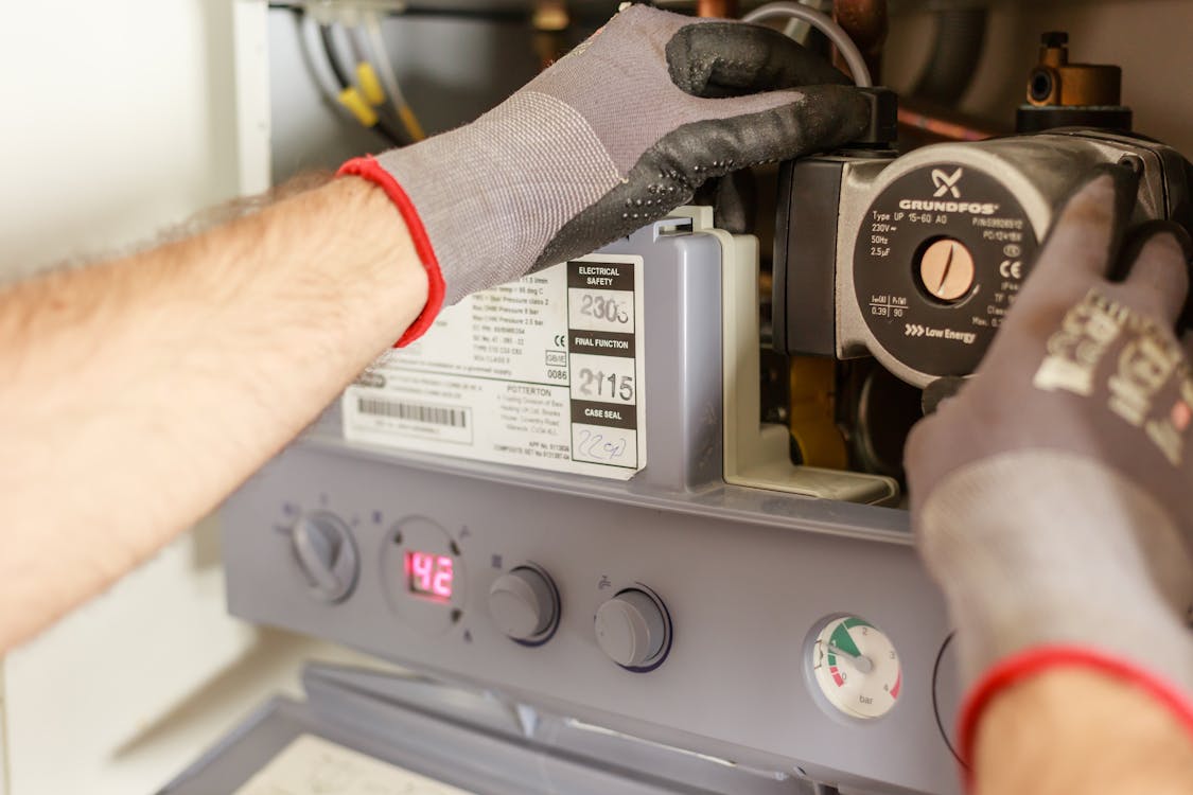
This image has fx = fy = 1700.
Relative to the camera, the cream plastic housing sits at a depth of 31.1 inches.
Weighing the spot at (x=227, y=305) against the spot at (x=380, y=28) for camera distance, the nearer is the spot at (x=227, y=305).
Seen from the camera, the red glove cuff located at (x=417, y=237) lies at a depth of 27.9 inches.
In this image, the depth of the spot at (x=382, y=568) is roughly 34.5 inches.
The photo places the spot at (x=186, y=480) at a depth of 25.8 inches.
